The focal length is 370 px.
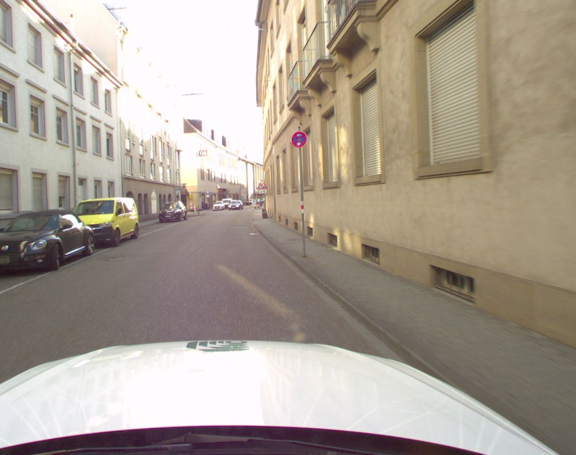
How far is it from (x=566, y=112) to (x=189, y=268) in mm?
6770

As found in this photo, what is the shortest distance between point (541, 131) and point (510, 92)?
60 centimetres

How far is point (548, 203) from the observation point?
4.24 m

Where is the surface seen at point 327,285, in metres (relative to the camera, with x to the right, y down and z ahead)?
(0.58, 0.95, 6.68)

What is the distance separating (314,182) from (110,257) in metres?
7.10

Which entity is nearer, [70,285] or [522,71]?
[522,71]

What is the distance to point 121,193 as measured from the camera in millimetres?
23987

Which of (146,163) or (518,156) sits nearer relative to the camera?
(518,156)

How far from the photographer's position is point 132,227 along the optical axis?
15335 millimetres

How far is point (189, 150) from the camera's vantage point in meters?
56.6

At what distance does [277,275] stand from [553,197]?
4.78 meters

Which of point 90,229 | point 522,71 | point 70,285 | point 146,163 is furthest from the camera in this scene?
point 146,163

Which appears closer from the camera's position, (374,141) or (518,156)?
(518,156)

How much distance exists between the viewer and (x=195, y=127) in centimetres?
6325

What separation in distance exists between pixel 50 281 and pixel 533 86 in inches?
328

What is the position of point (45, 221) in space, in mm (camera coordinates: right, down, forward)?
(-7546, -149, 10320)

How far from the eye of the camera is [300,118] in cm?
1437

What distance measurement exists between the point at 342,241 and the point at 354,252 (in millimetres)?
830

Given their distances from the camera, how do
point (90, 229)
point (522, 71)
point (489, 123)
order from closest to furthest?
point (522, 71) < point (489, 123) < point (90, 229)

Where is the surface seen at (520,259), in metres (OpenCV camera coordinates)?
(2.40, 0.31, 4.64)

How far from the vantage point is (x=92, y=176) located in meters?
19.0

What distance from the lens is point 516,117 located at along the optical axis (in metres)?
4.51

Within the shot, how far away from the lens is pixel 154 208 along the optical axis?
108 ft
